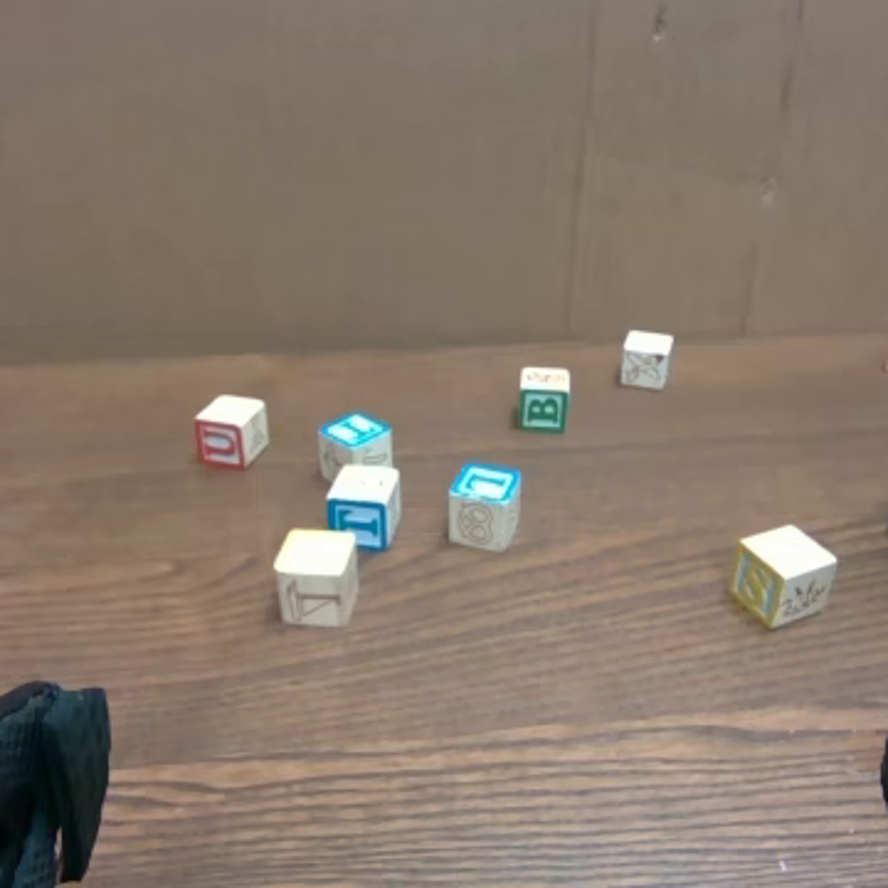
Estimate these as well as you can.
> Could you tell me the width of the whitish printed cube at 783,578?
0.046 metres.
